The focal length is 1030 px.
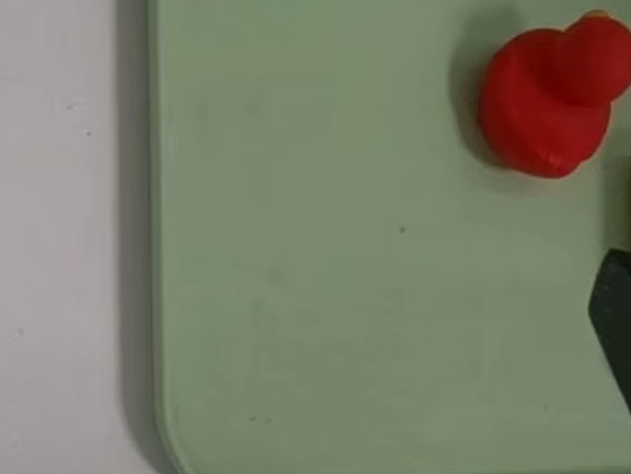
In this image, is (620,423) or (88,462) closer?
(88,462)

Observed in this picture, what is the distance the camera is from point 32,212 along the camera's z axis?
283 millimetres

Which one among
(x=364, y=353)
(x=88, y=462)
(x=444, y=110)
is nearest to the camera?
(x=88, y=462)

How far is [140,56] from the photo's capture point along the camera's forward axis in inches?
12.02

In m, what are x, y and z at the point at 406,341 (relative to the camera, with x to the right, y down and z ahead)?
(0.027, 0.033, 0.336)

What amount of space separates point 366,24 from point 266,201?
0.07 meters

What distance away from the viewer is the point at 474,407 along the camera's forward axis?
1.132 feet

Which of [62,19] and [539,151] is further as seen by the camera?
[539,151]

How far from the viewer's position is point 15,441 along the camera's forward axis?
0.27 meters

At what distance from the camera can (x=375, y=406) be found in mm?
327

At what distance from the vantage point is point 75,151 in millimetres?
291

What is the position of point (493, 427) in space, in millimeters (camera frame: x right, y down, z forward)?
(56, 62, 348)

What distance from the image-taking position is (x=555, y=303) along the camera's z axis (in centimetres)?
36.6

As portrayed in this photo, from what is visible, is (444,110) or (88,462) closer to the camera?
(88,462)

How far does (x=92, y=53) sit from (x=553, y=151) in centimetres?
14.8

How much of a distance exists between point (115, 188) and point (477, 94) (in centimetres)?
13.2

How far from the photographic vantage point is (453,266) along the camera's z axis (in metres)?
0.35

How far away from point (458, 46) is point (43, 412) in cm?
18.4

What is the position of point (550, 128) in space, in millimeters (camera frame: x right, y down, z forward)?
(71, -33, 343)

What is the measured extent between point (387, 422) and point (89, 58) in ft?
0.47

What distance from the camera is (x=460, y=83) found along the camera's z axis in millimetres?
359

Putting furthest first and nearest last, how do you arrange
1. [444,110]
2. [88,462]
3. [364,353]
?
[444,110] → [364,353] → [88,462]

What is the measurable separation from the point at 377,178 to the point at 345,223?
19 millimetres
